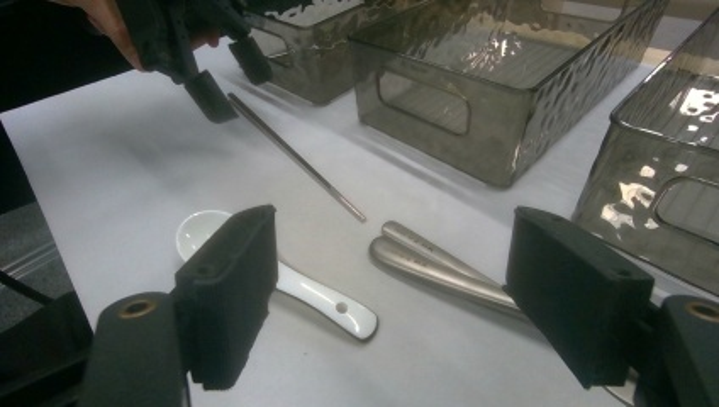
Looking at this photo, what's the depth of point (x=387, y=178), in centimeters? Format: JSON
Answer:
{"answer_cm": 27.8}
Camera-to-point (x=99, y=133) range, in centimeters? Format: JSON
Answer:
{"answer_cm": 36.7}
depth check: point (x=133, y=73) vs point (x=531, y=363), which is farther
Format: JSON
Answer:
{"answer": "point (x=133, y=73)"}
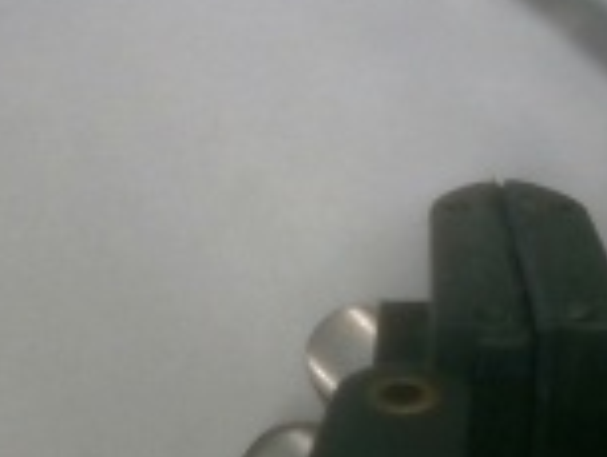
Looking at this photo, what's the depth of point (x=521, y=57), in centimeters? Format: JSON
Answer:
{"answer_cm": 11.9}
Camera-to-point (x=569, y=85) range, in centimeters? Format: JSON
Answer:
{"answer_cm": 11.6}
depth check: point (x=208, y=359) vs point (x=585, y=292), which is farther
Format: JSON
Answer:
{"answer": "point (x=208, y=359)"}
